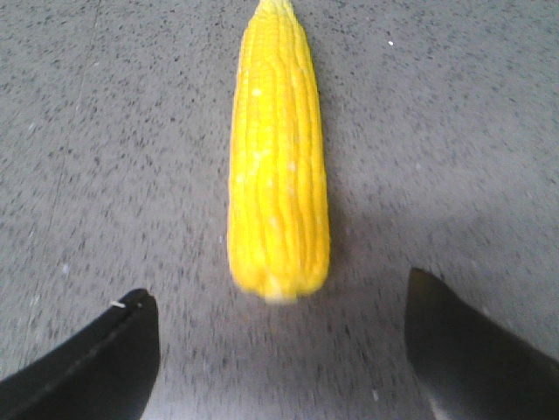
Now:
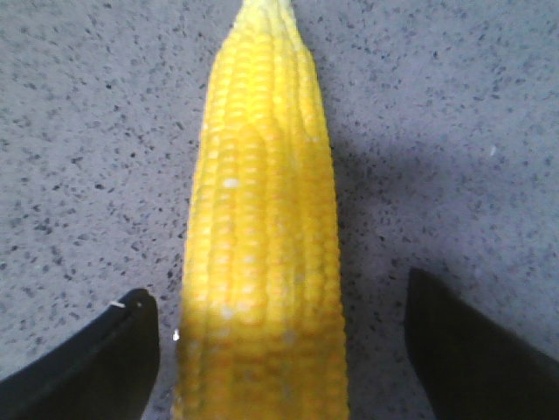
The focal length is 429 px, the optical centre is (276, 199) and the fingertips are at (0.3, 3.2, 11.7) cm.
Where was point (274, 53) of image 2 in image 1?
[279, 24]
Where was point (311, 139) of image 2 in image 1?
[302, 71]
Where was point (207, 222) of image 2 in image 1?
[243, 116]
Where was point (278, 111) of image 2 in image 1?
[282, 54]
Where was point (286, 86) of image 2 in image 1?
[287, 41]
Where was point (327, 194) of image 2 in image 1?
[313, 101]
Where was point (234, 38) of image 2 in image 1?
[255, 19]
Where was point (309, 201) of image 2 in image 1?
[302, 102]
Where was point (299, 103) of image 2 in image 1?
[295, 51]
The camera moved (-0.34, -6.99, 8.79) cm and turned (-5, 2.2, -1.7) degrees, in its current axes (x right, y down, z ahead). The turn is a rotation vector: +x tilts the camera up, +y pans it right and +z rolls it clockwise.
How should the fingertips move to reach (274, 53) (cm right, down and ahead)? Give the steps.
Same point in image 1: (279, 24)
Lens distortion: small
Corrected for the turn = (279, 24) rotated by (5, -2.2, 1.7) degrees = (268, -22)
Shift in y = -22 − 53 = -75 px
Pixels from centre = -22 − 199 = -221 px
Depth = (focal length × move down − pixels from centre × move ahead) / shift = (429 × (-6.99) − (-221) × 8.79) / (-75) = (-2998.71 − (-1942.59)) / (-75) = -1056.12 / (-75) = 14.1 cm
Right of the camera = (x − centre x) × depth / focal length = (274 − 276) × 14.1 / 429 = -0.1 cm
Down from the camera = (y − centre y) × depth / focal length = (53 − 199) × 14.1 / 429 = -4.8 cm
Offset = (right, down, depth) − fingertips = (-0.1, -4.8, 14.1) − (0.3, 3.2, 11.7) = (-0.4, -8.0, 2.4) cm
If I closed now, would that point be between the fingertips? no
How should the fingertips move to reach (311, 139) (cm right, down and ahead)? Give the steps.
Same point in image 1: (302, 71)
Lens distortion: small
Corrected for the turn = (302, 71) rotated by (5, -2.2, 1.7) degrees = (290, 30)
Shift in y = 30 − 139 = -109 px
Pixels from centre = 30 − 199 = -169 px
Depth = (focal length × move down − pixels from centre × move ahead) / shift = (429 × (-6.99) − (-169) × 8.79) / (-109) = (-2998.71 − (-1485.51)) / (-109) = -1513.2 / (-109) = 13.9 cm
Right of the camera = (x − centre x) × depth / focal length = (311 − 276) × 13.9 / 429 = 1.1 cm
Down from the camera = (y − centre y) × depth / focal length = (139 − 199) × 13.9 / 429 = -1.9 cm
Offset = (right, down, depth) − fingertips = (1.1, -1.9, 13.9) − (0.3, 3.2, 11.7) = (0.8, -5.1, 2.2) cm
If I closed now, would that point be between the fingertips? no
